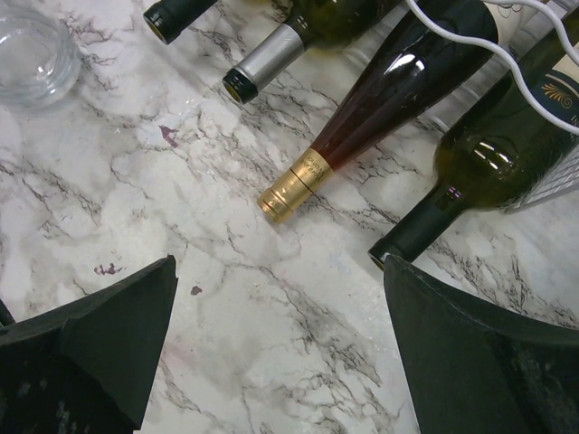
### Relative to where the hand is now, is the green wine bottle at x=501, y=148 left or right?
right

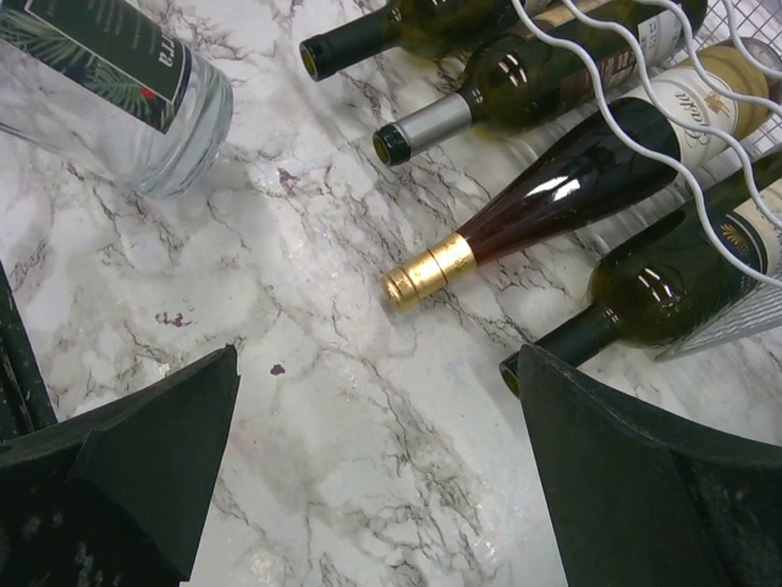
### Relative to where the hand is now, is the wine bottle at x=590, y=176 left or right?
right

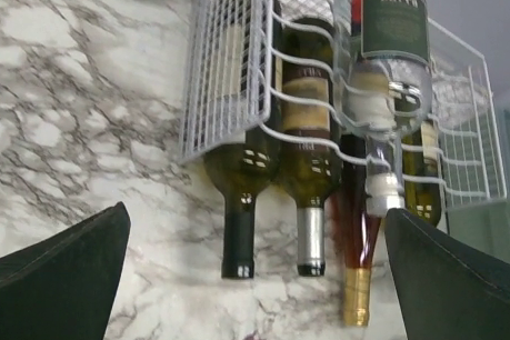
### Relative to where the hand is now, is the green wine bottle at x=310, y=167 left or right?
right

